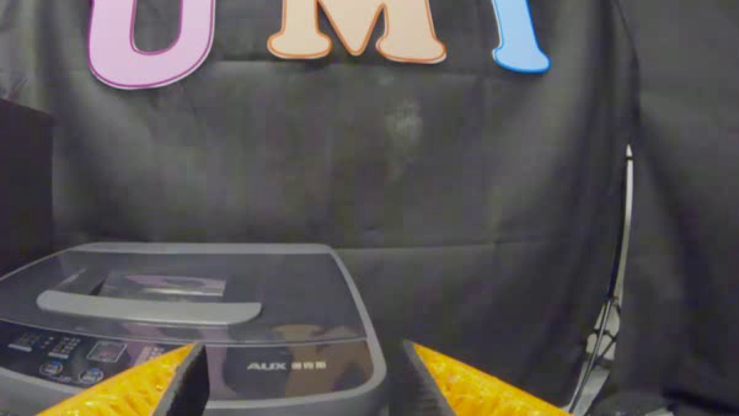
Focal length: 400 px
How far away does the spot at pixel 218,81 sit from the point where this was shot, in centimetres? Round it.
62

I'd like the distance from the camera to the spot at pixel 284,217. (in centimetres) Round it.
67

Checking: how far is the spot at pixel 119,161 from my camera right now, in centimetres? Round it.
61

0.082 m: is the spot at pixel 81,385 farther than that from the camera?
yes

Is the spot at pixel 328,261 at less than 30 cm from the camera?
no

